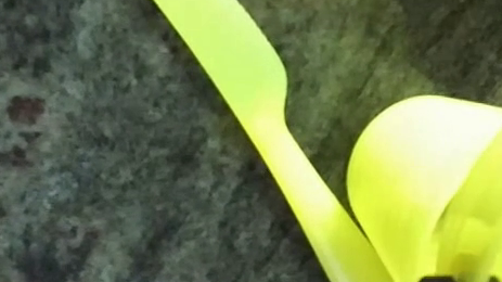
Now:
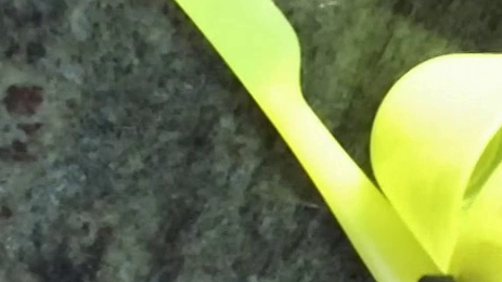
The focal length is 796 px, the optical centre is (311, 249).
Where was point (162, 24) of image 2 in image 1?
[161, 49]
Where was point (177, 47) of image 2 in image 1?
[173, 71]
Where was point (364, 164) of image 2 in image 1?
[338, 189]
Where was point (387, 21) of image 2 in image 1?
[369, 61]
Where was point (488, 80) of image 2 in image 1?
[456, 131]
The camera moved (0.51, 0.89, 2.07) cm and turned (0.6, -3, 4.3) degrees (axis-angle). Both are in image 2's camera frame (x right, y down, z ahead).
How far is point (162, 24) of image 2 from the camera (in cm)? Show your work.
In image 1: (161, 49)
Lens distortion: small
With the camera's turn undone = (161, 49) rotated by (-0.6, 3, -4.3) degrees = (190, 70)
Disparity in y = 70 - 24 = 46 px
Pixels from centre = 70 - 249 = -179 px
Depth = (focal length * move down - pixels from centre * move ahead) / disparity = (796 * 0.89 - (-179) * 2.07) / 46 = (708.44 - (-370.53)) / 46 = 1078.97 / 46 = 23.5 cm
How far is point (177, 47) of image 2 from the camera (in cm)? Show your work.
In image 1: (173, 71)
Lens distortion: small
With the camera's turn undone = (173, 71) rotated by (-0.6, 3, -4.3) degrees = (203, 90)
Disparity in y = 90 - 47 = 43 px
Pixels from centre = 90 - 249 = -159 px
Depth = (focal length * move down - pixels from centre * move ahead) / disparity = (796 * 0.89 - (-159) * 2.07) / 43 = (708.44 - (-329.13)) / 43 = 1037.57 / 43 = 24.1 cm
